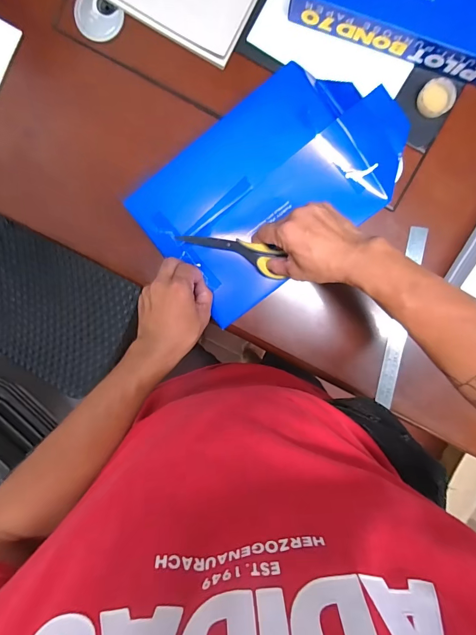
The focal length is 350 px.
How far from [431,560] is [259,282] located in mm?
361

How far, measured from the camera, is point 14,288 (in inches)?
35.09

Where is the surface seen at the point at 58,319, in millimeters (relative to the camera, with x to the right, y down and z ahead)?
(-455, 4, 885)

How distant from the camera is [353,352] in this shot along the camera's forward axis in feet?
1.807

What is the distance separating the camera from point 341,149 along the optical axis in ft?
1.451

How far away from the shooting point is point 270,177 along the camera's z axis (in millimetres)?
456

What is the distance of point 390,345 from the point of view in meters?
0.535

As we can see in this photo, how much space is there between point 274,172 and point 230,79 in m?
0.167

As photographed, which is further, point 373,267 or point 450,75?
point 450,75

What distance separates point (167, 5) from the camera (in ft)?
1.565

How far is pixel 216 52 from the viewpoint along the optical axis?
476 millimetres

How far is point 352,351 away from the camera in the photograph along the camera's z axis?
1.808 feet

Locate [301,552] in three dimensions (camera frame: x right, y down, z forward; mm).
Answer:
(34, 127, 188)

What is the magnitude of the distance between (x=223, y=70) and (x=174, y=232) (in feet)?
0.811

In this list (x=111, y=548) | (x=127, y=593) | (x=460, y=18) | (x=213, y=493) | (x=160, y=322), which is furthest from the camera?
(x=460, y=18)

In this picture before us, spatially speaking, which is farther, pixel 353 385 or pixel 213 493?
pixel 353 385

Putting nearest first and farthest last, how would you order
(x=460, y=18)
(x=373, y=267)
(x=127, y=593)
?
(x=127, y=593)
(x=373, y=267)
(x=460, y=18)

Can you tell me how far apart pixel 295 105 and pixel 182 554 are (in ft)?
1.599

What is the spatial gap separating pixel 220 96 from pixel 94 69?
18.3cm

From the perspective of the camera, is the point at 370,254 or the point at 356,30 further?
the point at 356,30

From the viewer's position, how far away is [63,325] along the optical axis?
88.3 centimetres

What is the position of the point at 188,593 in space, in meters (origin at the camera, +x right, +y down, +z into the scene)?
(-0.025, 0.139, 0.176)

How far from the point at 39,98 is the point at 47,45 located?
0.073 metres
